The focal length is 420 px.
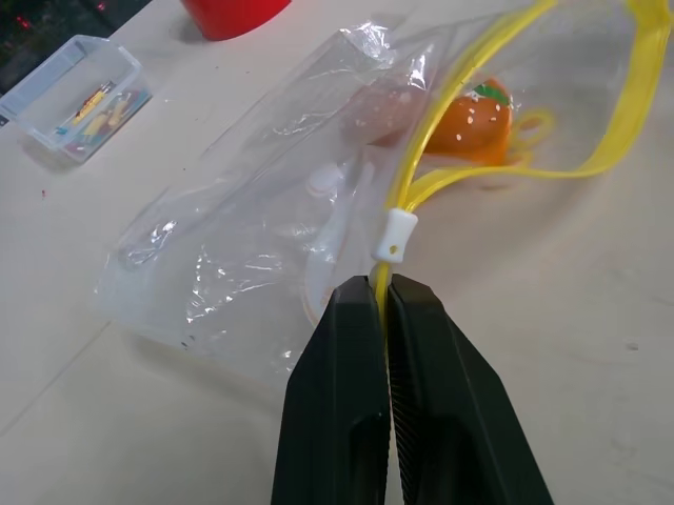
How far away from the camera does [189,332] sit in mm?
183

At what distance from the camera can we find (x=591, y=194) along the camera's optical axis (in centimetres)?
14.8

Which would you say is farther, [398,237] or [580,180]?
[580,180]

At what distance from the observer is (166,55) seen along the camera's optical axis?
40.2 centimetres

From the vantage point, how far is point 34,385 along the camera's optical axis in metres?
0.209

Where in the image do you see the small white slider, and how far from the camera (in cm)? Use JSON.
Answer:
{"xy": [392, 233], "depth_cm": 8.5}

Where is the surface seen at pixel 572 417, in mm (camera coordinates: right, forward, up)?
(66, 114, -45)

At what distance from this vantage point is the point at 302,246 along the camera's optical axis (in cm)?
18.9

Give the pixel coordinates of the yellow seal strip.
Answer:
[621, 125]

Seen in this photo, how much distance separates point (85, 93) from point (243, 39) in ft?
0.550

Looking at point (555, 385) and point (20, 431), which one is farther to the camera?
point (20, 431)

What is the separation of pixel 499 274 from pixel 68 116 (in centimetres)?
41.0

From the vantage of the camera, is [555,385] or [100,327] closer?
[555,385]

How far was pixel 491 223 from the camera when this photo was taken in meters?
0.158

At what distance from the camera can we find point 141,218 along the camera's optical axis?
249 millimetres

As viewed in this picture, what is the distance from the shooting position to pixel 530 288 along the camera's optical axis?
138 millimetres

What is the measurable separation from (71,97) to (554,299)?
456mm

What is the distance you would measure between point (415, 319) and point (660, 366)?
0.087 meters

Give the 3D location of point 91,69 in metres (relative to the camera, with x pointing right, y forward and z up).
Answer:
(-0.244, 0.410, 0.184)
